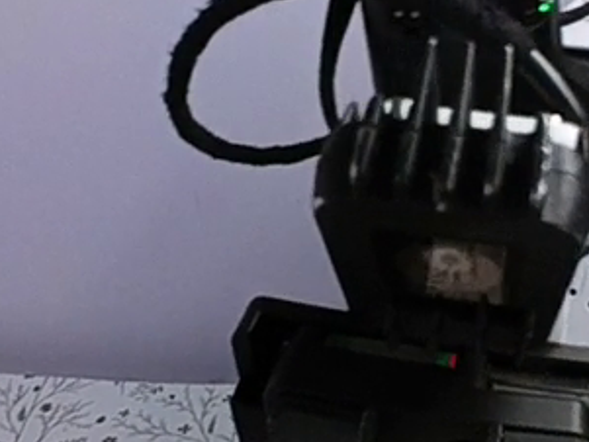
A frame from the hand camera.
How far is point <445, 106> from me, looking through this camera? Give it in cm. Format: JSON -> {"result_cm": 7.9}
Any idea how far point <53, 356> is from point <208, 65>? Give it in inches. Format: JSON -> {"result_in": 17.0}
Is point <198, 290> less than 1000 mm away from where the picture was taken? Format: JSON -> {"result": true}
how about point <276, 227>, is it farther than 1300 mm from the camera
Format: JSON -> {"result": false}
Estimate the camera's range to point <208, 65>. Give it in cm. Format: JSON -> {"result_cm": 63.7}
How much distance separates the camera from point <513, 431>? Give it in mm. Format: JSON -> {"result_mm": 124}
